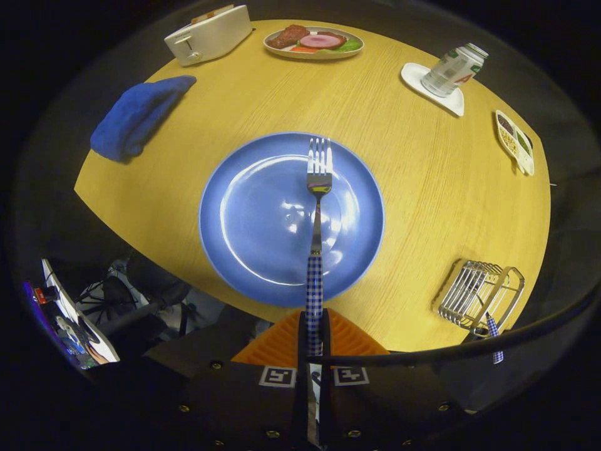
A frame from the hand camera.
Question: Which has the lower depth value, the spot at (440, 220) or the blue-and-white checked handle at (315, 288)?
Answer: The blue-and-white checked handle at (315, 288)

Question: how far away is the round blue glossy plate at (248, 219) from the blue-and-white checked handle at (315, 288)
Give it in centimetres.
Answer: 13.3 cm

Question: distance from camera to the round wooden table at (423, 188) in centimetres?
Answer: 23.5 cm

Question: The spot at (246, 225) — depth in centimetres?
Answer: 23.0 cm

